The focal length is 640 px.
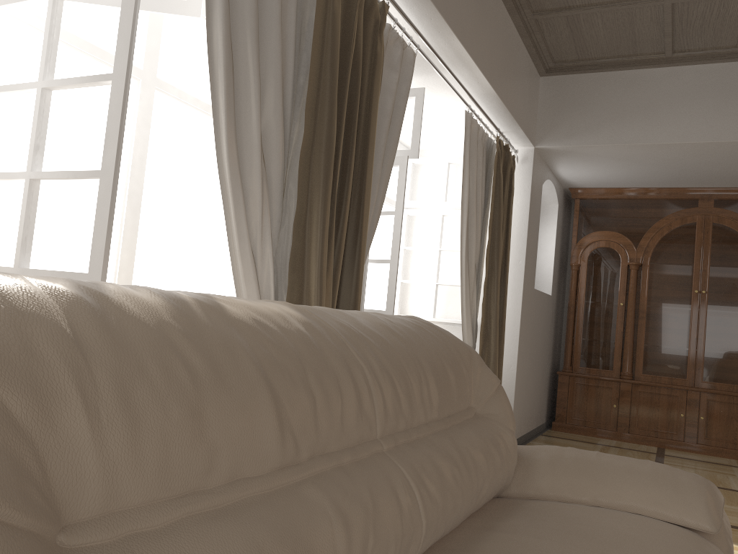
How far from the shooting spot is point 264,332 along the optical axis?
0.97 m

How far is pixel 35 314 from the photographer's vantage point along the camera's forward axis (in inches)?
25.1

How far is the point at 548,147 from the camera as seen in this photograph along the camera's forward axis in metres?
4.87

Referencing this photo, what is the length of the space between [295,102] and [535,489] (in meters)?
1.48

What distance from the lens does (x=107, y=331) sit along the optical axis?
2.27 feet

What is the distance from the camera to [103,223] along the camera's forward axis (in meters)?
1.71

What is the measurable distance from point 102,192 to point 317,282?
73cm

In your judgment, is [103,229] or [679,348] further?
[679,348]

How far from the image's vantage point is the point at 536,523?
1385 mm

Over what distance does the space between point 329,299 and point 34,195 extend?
3.21ft

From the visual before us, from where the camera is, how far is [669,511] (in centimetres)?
155

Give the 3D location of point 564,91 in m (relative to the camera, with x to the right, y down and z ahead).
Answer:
(1.48, -1.40, 4.85)

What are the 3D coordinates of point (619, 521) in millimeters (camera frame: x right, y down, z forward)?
(563, 550, 1437)

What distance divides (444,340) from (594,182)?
4619 millimetres

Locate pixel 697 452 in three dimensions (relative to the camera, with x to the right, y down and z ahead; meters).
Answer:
(2.79, 1.49, 5.43)

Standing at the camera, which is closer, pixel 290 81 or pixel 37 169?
pixel 37 169

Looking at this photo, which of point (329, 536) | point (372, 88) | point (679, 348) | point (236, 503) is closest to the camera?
point (236, 503)

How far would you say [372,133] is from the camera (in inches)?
101

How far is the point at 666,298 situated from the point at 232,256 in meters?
4.82

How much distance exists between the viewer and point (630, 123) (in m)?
4.62

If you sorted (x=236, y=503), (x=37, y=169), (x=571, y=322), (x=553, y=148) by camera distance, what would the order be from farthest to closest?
(x=571, y=322)
(x=553, y=148)
(x=37, y=169)
(x=236, y=503)

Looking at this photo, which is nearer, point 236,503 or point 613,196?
point 236,503

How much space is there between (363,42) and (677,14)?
2.42 metres
